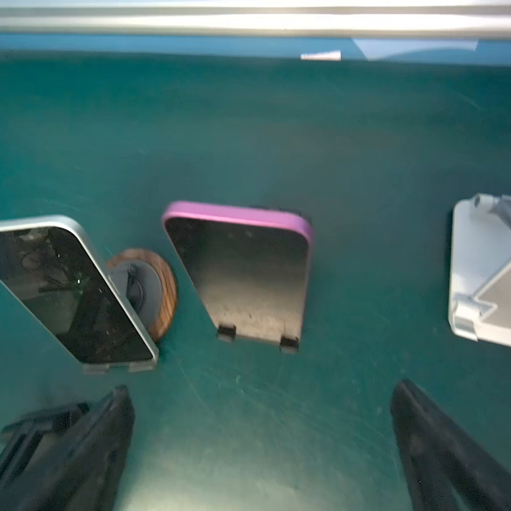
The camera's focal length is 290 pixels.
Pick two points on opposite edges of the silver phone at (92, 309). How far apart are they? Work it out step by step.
Real size ~ 15.3 cm
Edge pixels: (8, 220), (149, 368)
Size in pixels = sqrt((149 - 8)**2 + (368 - 220)**2) = 204 px
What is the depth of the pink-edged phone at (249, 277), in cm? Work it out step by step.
Real size ~ 7.0 cm
Edge pixels: (186, 270), (308, 284)
Size in pixels = sqrt((308 - 186)**2 + (284 - 270)**2) = 123 px
Distance from the camera = focal length * real size / size in pixels = 290 * 7.0 / 123 = 16.5 cm
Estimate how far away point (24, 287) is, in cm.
19.4
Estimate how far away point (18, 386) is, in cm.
27.8
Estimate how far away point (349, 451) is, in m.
0.226
